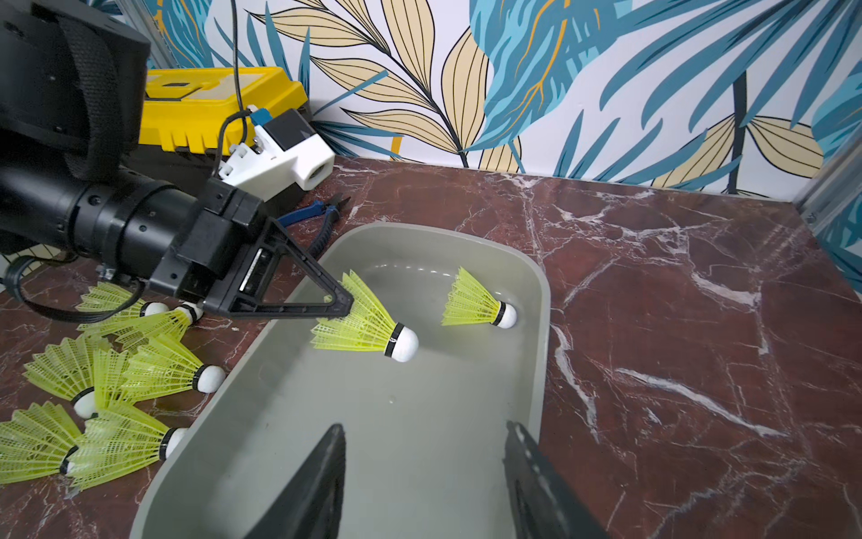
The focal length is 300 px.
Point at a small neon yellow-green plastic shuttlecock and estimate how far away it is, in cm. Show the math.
Pixel: (127, 440)
Edge pixels: (110, 406), (134, 471)
Size in the image = √((134 - 110)² + (471 - 406)²) = 69 px
Actual size ≈ 6.7 cm
Distance from the camera = focal length × actual size / size in the image = 300 × 6.7 / 69 = 29.1 cm
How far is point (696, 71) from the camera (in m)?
0.414
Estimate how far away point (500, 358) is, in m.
0.321
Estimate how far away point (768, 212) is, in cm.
43.2
